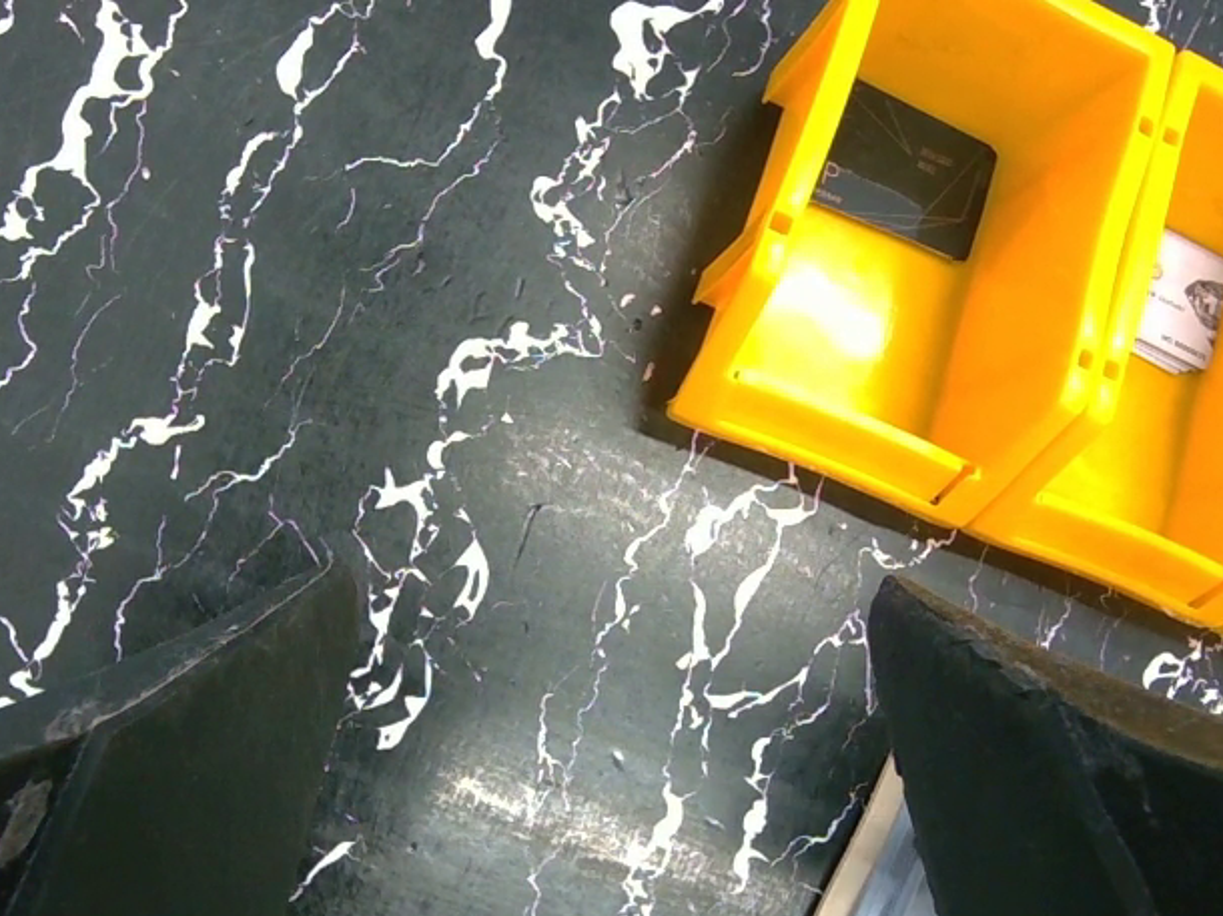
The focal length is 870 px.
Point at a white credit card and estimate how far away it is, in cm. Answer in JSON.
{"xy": [1193, 271], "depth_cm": 38.0}
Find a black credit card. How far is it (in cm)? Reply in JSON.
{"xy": [903, 181], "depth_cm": 35.1}
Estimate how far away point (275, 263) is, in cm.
30.2
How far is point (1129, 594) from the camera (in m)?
0.34
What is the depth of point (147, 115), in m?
0.30
